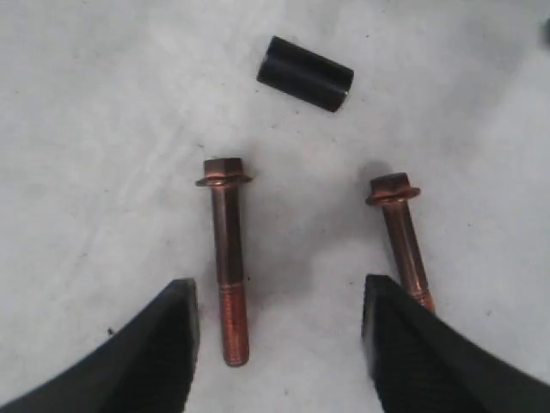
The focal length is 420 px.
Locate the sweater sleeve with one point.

No sweater sleeve visible.

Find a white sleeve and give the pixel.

White sleeve not found.

